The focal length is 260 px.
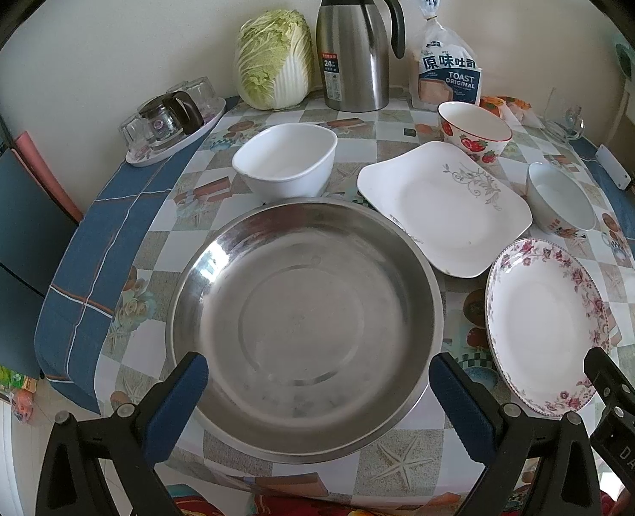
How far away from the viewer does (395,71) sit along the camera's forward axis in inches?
18.50

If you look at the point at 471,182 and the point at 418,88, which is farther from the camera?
the point at 418,88

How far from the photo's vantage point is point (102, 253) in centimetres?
33.2

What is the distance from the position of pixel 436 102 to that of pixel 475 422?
512 mm

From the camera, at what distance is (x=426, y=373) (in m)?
0.16

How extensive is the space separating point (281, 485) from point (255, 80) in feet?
1.83

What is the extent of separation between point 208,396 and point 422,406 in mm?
178

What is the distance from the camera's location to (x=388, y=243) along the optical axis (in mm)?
235

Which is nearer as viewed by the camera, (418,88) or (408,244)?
(408,244)

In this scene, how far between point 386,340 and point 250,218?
17.8 centimetres

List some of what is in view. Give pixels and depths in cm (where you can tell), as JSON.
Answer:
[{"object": "steel thermos jug", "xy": [354, 50]}, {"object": "white square plate", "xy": [442, 208], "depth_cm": 27.4}, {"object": "cabbage", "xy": [275, 57], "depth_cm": 35.1}, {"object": "large steel basin", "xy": [305, 323], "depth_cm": 22.8}, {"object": "white square bowl", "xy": [286, 160], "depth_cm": 34.0}]

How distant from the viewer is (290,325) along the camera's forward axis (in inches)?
9.00

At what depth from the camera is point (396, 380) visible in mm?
183

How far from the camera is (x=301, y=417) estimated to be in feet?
0.60

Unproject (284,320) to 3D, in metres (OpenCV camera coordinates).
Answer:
(-0.030, 0.056, 0.232)

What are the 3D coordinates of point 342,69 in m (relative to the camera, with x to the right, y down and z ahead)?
(0.042, -0.330, 0.368)

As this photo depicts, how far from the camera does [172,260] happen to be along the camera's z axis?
29.2 cm

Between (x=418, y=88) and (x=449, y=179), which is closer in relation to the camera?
(x=449, y=179)
